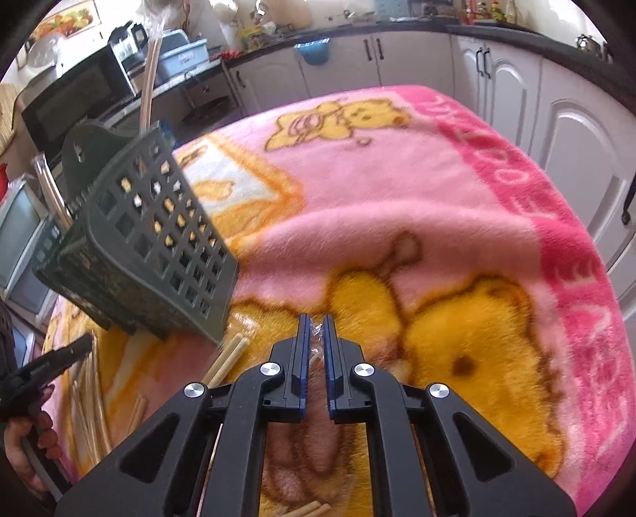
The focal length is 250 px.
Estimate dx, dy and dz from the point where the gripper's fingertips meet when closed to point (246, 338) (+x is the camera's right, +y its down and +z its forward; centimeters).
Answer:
(-4.3, 1.0, 1.1)

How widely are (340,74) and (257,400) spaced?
141.0 cm

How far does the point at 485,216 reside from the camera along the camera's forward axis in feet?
0.43

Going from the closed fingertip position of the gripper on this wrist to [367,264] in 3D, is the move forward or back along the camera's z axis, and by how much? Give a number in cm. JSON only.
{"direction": "forward", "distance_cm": 2.3}

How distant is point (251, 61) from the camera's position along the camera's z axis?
1.01 metres

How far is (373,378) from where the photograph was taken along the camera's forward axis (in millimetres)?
71

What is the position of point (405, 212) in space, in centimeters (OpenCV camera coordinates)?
(6.0, -3.3, 15.3)

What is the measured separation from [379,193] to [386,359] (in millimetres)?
132

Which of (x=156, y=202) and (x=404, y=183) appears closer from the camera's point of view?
(x=156, y=202)

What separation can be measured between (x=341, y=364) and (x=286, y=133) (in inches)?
12.99

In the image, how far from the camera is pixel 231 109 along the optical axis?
3.896 ft

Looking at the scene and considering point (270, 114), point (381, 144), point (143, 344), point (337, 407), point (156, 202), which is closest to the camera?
point (337, 407)

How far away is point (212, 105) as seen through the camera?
1.10 m

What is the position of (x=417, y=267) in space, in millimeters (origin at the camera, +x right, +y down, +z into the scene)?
(63, 3, 142)

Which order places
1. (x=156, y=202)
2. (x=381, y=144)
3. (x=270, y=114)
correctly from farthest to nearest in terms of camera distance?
(x=270, y=114) → (x=381, y=144) → (x=156, y=202)

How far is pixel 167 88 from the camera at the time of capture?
721 millimetres

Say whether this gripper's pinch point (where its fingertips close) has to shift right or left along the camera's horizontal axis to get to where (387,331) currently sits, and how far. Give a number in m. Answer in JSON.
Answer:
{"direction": "right", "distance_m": 0.038}

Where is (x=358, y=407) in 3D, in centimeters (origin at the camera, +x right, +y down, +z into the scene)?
(1.3, 4.4, 6.4)

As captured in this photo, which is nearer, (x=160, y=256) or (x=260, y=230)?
(x=160, y=256)

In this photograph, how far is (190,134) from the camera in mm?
1070

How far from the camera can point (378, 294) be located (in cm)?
14.0

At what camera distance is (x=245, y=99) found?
1.23 meters

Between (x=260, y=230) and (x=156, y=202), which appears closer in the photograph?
(x=156, y=202)

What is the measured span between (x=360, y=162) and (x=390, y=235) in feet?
0.37

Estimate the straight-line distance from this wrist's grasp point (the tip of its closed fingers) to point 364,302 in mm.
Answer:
32

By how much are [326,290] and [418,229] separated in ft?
0.23

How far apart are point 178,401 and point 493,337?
14.7cm
